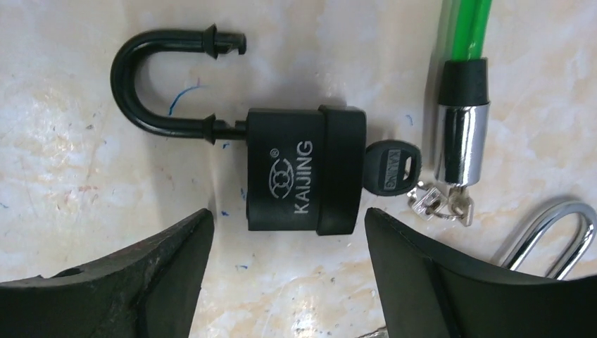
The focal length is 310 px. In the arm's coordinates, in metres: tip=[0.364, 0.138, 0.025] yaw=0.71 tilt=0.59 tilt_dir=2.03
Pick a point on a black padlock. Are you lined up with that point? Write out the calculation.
Black padlock: at (303, 169)
Spot straight below the gripper: (290, 213)
Gap right in the image ≈ 0.002 m
Gap up in the image ≈ 0.029 m
Image right, in the arm's axes = (cos(yaw), sin(yaw)) = (cos(0.71), sin(0.71)) = (0.758, 0.652)
Image up, in the arm's axes = (-sin(yaw), cos(yaw)) = (-0.652, 0.758)
Move = gap right * image right + gap up * image up = 0.002 * (0.758, 0.652) + 0.029 * (-0.652, 0.758) = (-0.017, 0.023) m
Goal = tip + move = (0.364, 0.138) + (-0.017, 0.023) = (0.347, 0.161) m
Length of the move = sqrt((-0.017)^2 + 0.023^2) = 0.029 m
Lined up (within 0.02 m)? 0.029 >= 0.02, so no
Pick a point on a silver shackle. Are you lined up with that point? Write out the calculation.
Silver shackle: at (555, 236)
Spot straight below the gripper: (290, 213)
Gap right in the image ≈ 0.180 m
Gap up in the image ≈ -0.036 m
Image right, in the arm's axes = (cos(yaw), sin(yaw)) = (cos(0.71), sin(0.71)) = (0.758, 0.652)
Image up, in the arm's axes = (-sin(yaw), cos(yaw)) = (-0.652, 0.758)
Move = gap right * image right + gap up * image up = 0.180 * (0.758, 0.652) + (-0.036) * (-0.652, 0.758) = (0.160, 0.090) m
Goal = tip + move = (0.364, 0.138) + (0.160, 0.090) = (0.524, 0.228) m
Length of the move = sqrt(0.160^2 + 0.090^2) = 0.184 m
Lined up (within 0.02 m)? 0.184 >= 0.02, so no
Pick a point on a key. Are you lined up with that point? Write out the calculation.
Key: at (393, 169)
Spot straight below the gripper: (290, 213)
Gap right in the image ≈ 0.044 m
Gap up in the image ≈ 0.024 m
Image right, in the arm's axes = (cos(yaw), sin(yaw)) = (cos(0.71), sin(0.71)) = (0.758, 0.652)
Image up, in the arm's axes = (-sin(yaw), cos(yaw)) = (-0.652, 0.758)
Move = gap right * image right + gap up * image up = 0.044 * (0.758, 0.652) + 0.024 * (-0.652, 0.758) = (0.018, 0.047) m
Goal = tip + move = (0.364, 0.138) + (0.018, 0.047) = (0.382, 0.185) m
Length of the move = sqrt(0.018^2 + 0.047^2) = 0.050 m
Lined up (within 0.02 m)? 0.050 >= 0.02, so no
